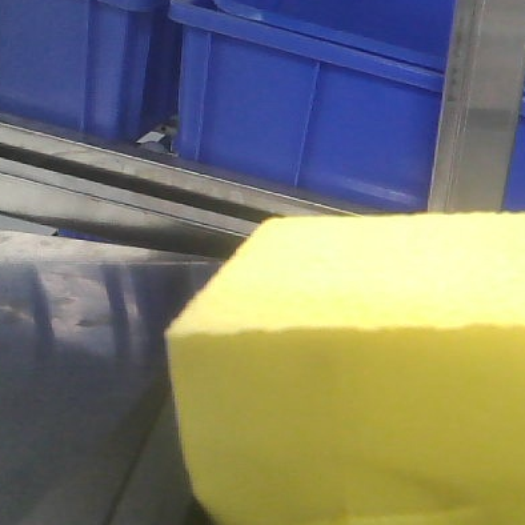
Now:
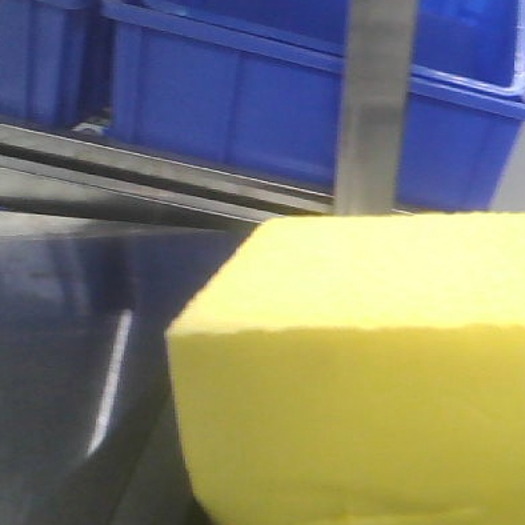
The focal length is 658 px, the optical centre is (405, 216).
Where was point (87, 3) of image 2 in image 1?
[153, 4]
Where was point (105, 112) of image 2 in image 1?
[170, 129]
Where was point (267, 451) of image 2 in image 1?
moved
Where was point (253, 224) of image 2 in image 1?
hidden
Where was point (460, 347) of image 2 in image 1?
moved
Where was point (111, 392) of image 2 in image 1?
hidden
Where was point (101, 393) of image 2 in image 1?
hidden
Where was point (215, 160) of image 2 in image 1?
[287, 183]
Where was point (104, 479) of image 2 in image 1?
on the gripper
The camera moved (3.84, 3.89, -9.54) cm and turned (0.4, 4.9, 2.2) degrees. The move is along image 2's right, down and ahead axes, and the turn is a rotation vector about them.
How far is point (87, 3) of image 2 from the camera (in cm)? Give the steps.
In image 1: (153, 4)
Lens distortion: small
Without the rotation = (153, 4) rotated by (-0.4, -4.9, -2.2) degrees = (78, 12)
Parallax in x = 78 - 87 = -9 px, too small to triangulate
Depth ≈ 64.4 cm
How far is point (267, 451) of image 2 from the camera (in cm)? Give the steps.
In image 1: it moved, so can't triangulate
Depth ≈ 7.8 cm
